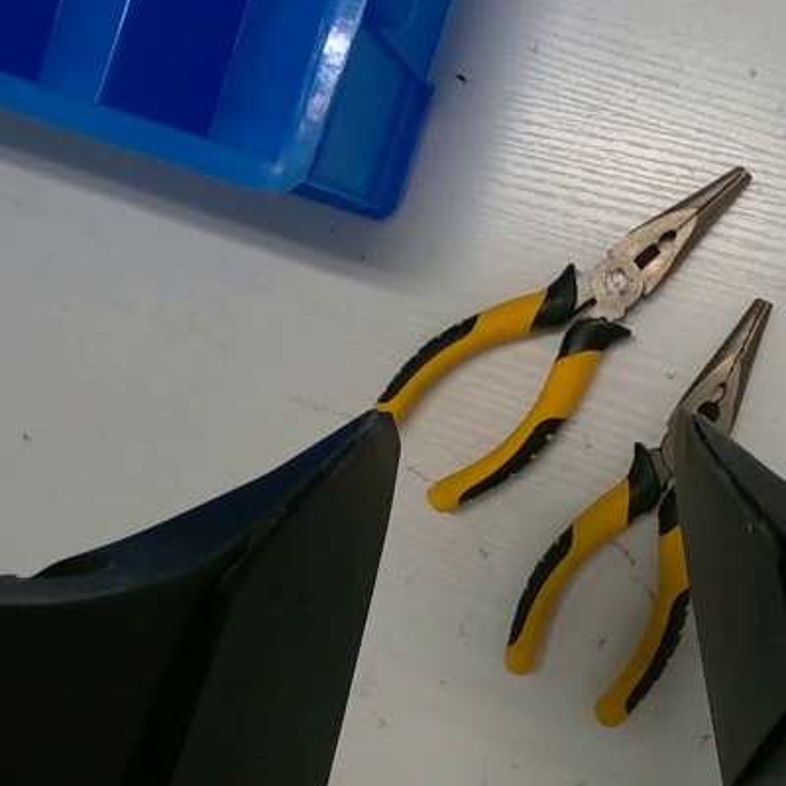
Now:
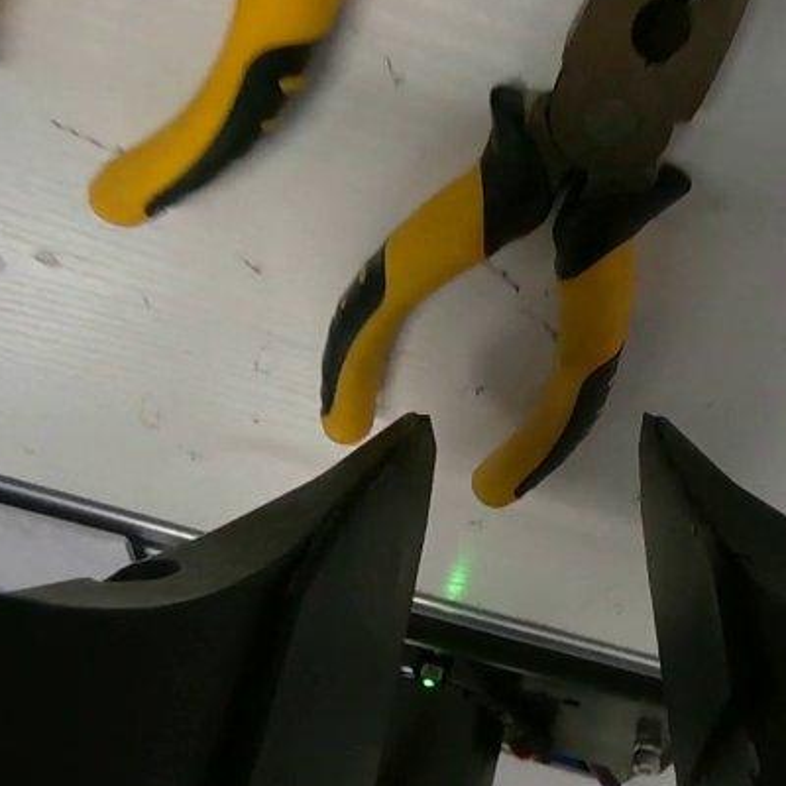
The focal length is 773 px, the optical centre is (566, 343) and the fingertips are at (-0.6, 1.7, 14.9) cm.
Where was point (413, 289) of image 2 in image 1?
[588, 544]
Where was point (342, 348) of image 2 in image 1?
[538, 587]
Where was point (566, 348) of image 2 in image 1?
[662, 584]
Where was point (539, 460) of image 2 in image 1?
[643, 671]
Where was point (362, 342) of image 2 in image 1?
[551, 582]
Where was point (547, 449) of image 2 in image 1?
[649, 660]
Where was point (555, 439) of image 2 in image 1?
[655, 650]
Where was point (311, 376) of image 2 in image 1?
[497, 633]
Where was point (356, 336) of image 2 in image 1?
[548, 578]
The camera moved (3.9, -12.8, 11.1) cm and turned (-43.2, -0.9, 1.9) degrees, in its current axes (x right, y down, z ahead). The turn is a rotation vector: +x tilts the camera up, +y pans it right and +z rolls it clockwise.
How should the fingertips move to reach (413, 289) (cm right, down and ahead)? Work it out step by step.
In image 1: (588, 544)
Lens distortion: small
Corrected for the turn = (588, 544) rotated by (43.2, 0.9, -1.9) degrees = (600, -80)
Shift in y = -80 - 289 = -369 px
Pixels from centre = -80 - 343 = -423 px
Depth = (focal length × move down - pixels from centre × move ahead) / shift = (773 × (-12.8) - (-423) × 11.1) / (-369) = (-9894.4 - (-4695.3)) / (-369) = -5199.1 / (-369) = 14.1 cm
Right of the camera = (x - centre x) × depth / focal length = (413 - 566) × 14.1 / 773 = -2.8 cm
Down from the camera = (y - centre y) × depth / focal length = (289 - 343) × 14.1 / 773 = -1.0 cm
Offset = (right, down, depth) - fingertips = (-2.8, -1.0, 14.1) - (-0.6, 1.7, 14.9) = (-2.2, -2.7, -0.8) cm
Would closing now pinch that exact spot? no
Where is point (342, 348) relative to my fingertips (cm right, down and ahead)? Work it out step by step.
In image 1: (538, 587)
Lens distortion: small
Corrected for the turn = (538, 587) rotated by (43.2, 0.9, -1.9) degrees = (548, -28)
Shift in y = -28 - 348 = -376 px
Pixels from centre = -28 - 343 = -371 px
Depth = (focal length × move down - pixels from centre × move ahead) / shift = (773 × (-12.8) - (-371) × 11.1) / (-376) = (-9894.4 - (-4118.1)) / (-376) = -5776.3 / (-376) = 15.4 cm
Right of the camera = (x - centre x) × depth / focal length = (342 - 566) × 15.4 / 773 = -4.5 cm
Down from the camera = (y - centre y) × depth / focal length = (348 - 343) × 15.4 / 773 = 0.1 cm
Offset = (right, down, depth) - fingertips = (-4.5, 0.1, 15.4) - (-0.6, 1.7, 14.9) = (-3.9, -1.6, 0.5) cm
Would closing now pinch that exact spot? maybe
